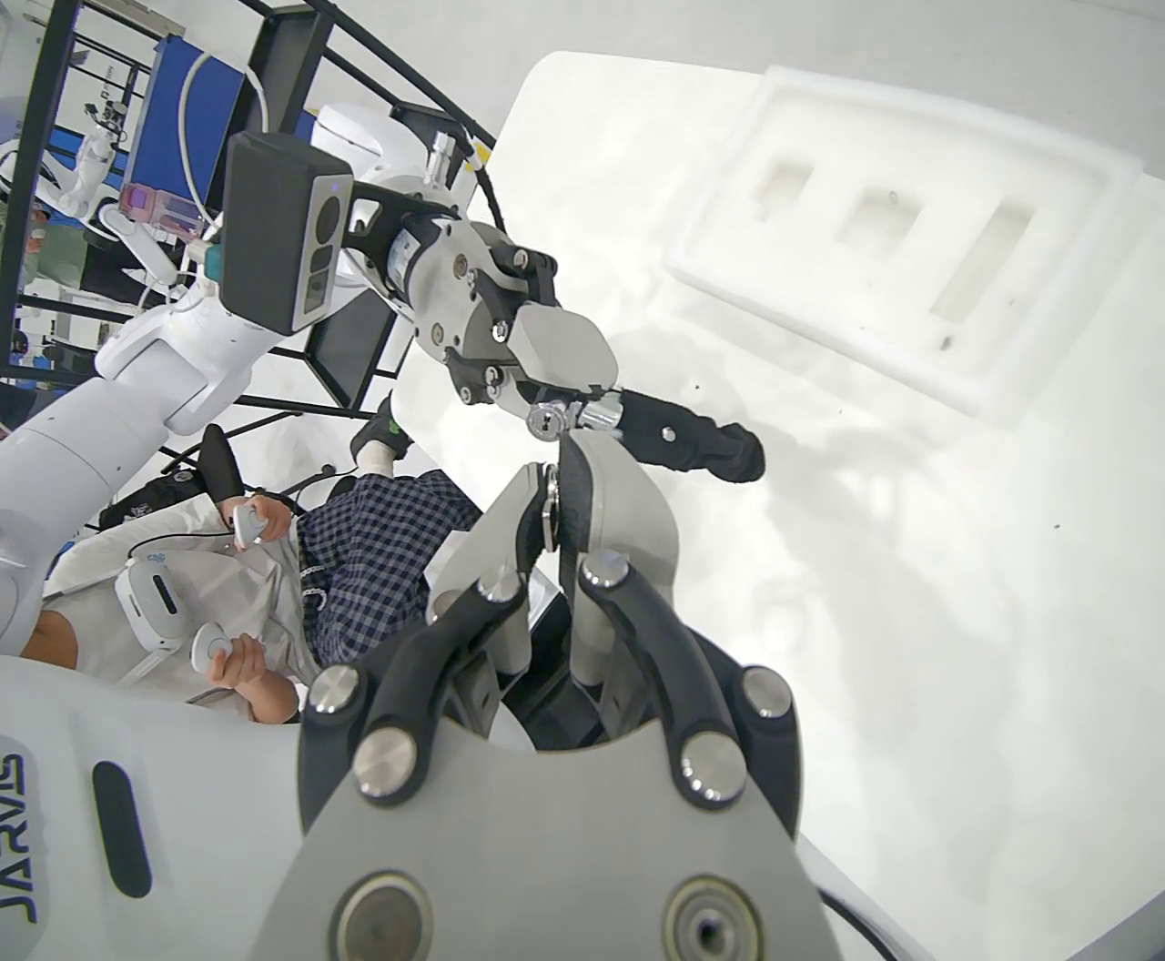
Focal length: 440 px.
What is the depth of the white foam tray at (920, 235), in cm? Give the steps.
Actual span ≈ 21.3 cm
Edges: (839, 350), (955, 100)
Span in the image = √((955 − 839)² + (350 − 100)²) = 276 px
Depth = focal length × actual span / span in the image = 440 × 21.3 / 276 = 34.0 cm
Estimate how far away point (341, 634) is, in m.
0.628
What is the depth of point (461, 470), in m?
0.651
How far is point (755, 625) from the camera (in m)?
0.413
